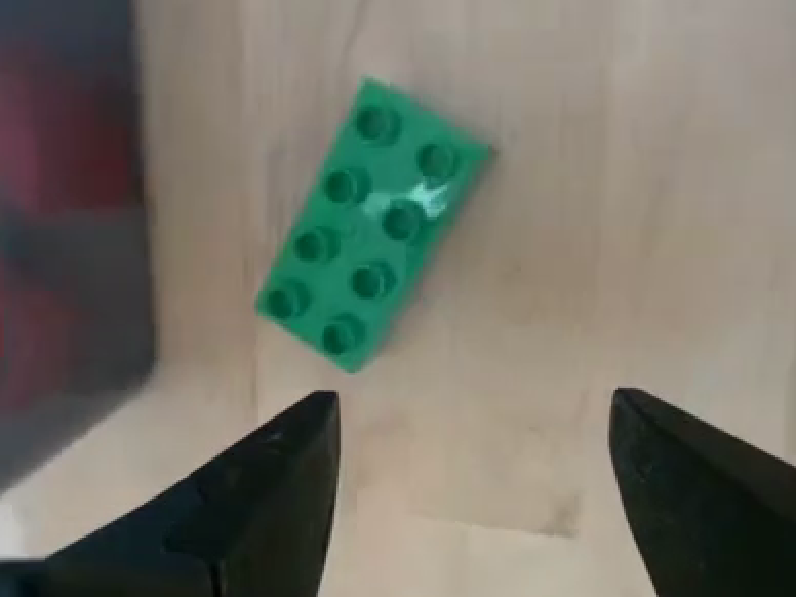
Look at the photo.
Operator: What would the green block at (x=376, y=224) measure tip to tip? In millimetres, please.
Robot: 61 millimetres
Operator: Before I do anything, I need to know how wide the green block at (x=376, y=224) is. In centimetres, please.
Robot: 3.0 centimetres
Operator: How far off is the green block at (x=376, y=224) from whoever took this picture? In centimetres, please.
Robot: 14.8 centimetres
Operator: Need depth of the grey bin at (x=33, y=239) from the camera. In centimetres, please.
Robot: 14.5 centimetres
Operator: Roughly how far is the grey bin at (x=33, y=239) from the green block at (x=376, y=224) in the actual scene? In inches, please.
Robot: 3.0 inches
